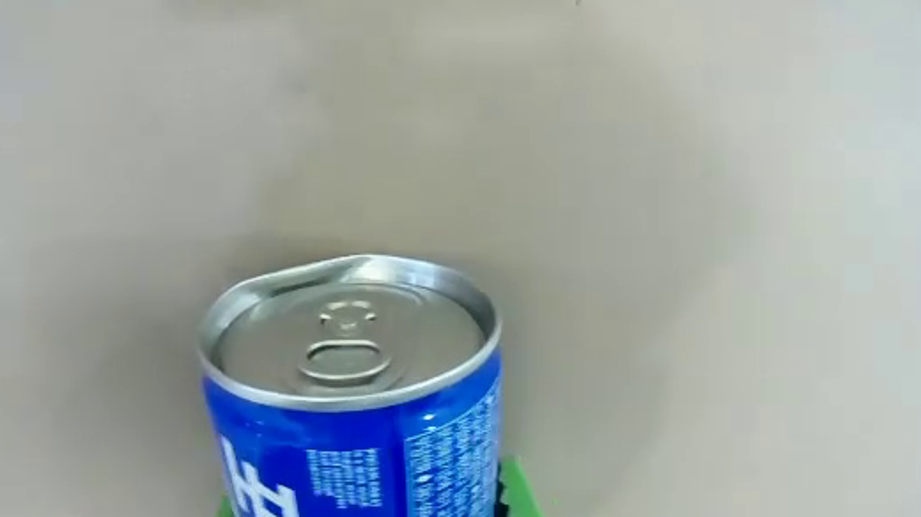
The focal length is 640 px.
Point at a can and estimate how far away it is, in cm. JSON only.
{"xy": [353, 369], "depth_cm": 9.9}
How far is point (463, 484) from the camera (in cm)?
10.7
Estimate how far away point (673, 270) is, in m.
0.14
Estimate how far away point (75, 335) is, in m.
0.14
